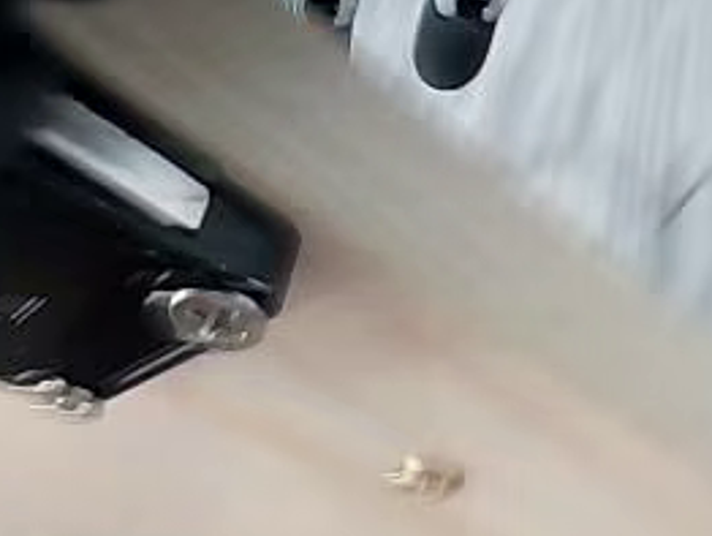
Operator: Identify whichever of point (555, 488) and point (485, 281) lies farther from the camera.
Robot: point (555, 488)
Operator: Give the depth of point (379, 112) relative to the camera. I need it in cm. Round it.
Robot: 10
Operator: Which of these is closer to the viewer: point (539, 316) or point (297, 417)?
Robot: point (539, 316)
